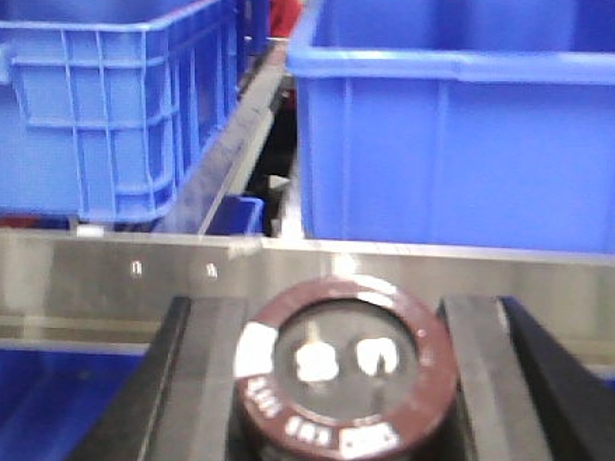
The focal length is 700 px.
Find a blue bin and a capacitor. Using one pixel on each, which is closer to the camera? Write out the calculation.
Blue bin: at (575, 118), depth ≈ 49.5 cm
Capacitor: at (345, 363), depth ≈ 9.5 cm
Comparison: 9.5 < 49.5
Closer: capacitor
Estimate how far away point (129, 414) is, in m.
0.09
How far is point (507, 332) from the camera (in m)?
0.10
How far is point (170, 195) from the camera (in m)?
0.60
